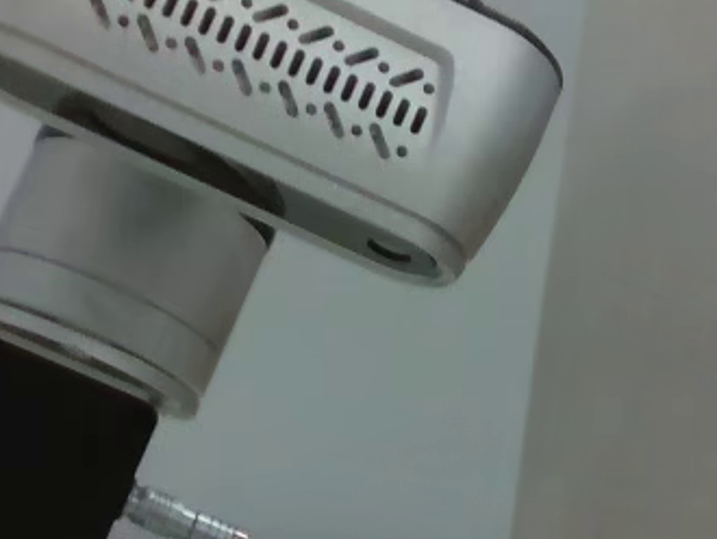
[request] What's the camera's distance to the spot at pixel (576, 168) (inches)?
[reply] Approx. 70.0 inches
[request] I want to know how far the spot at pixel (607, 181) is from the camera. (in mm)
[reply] Approx. 1779 millimeters
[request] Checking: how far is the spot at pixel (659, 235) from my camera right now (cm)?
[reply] Approx. 177.8 centimeters
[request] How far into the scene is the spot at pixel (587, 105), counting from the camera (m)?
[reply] Approx. 1.781 meters
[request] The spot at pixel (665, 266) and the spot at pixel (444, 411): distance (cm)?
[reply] Approx. 93.1 centimeters
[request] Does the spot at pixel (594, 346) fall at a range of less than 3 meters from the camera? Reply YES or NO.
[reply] YES
